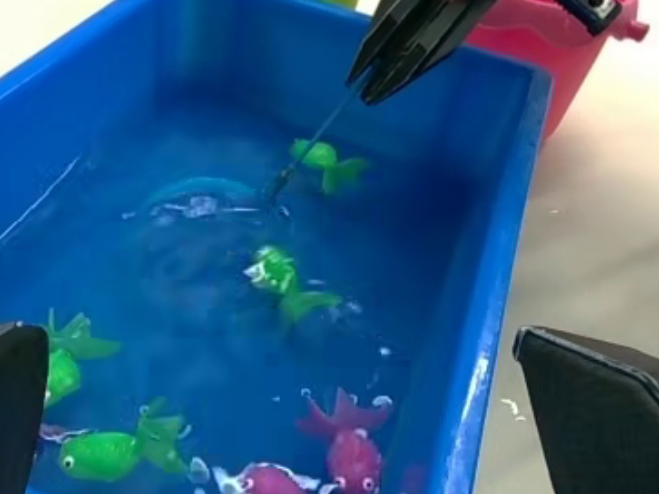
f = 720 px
Prompt: Give me the depth of the green fish at x=318, y=158. Report lengths in centimeters. Just the number.
Response: 36.7

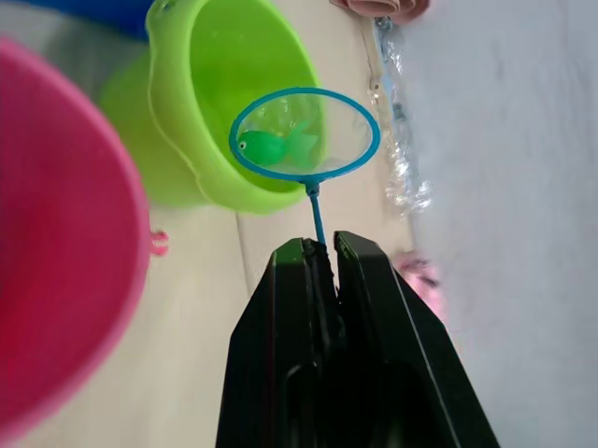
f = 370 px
Prompt: Give me the depth of the green fish at x=272, y=146. Report lengths in centimeters. Just the number.
Response: 18.6

